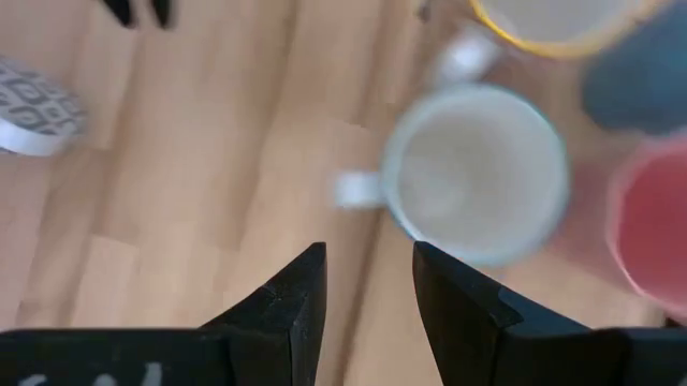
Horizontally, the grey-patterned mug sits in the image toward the left.
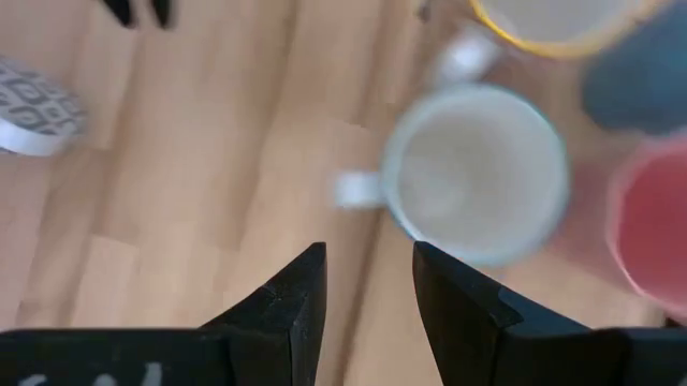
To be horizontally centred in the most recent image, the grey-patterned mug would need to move right.
